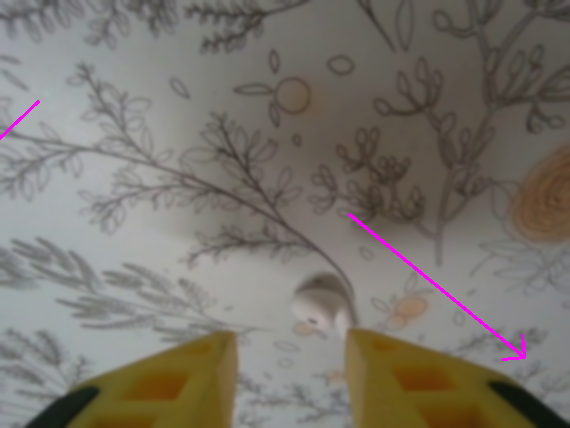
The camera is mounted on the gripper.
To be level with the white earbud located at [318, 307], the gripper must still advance 2.4 cm.
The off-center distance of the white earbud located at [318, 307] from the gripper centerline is 0.9 cm to the right.
